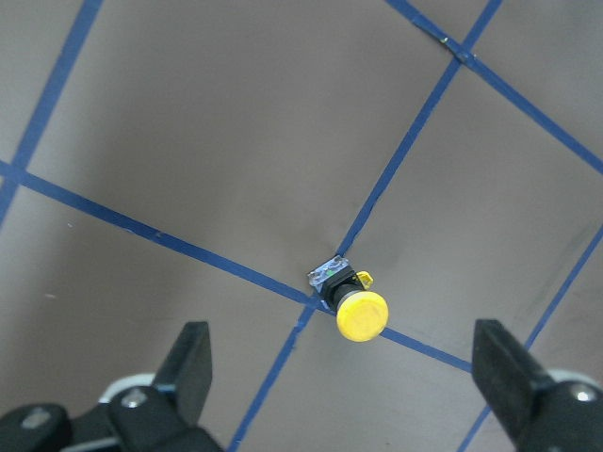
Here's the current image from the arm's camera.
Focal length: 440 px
Q1. What depth would a depth sensor at the camera report for the point at (568, 336)?
A1. 472 mm

Q2. I'd like to know the distance between the point at (148, 339) and the point at (29, 41).
A2. 227 mm

Q3. The point at (568, 336) to the point at (344, 268), how far?
A3. 291 mm

Q4. Report the depth value at the point at (426, 85).
A4. 353 mm

